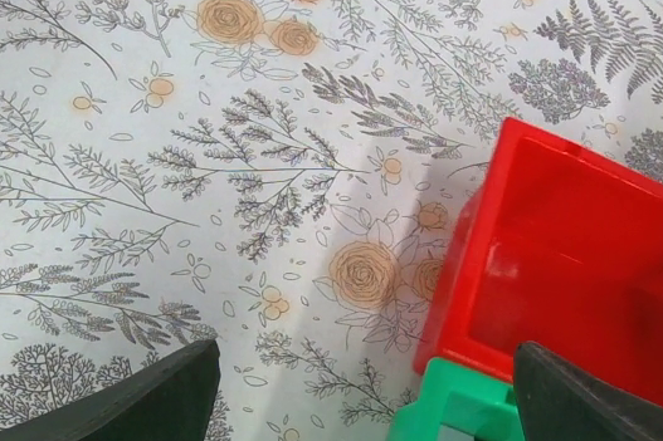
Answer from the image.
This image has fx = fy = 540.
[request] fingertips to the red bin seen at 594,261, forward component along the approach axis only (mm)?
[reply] 135
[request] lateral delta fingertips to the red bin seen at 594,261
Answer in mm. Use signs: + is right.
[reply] +132
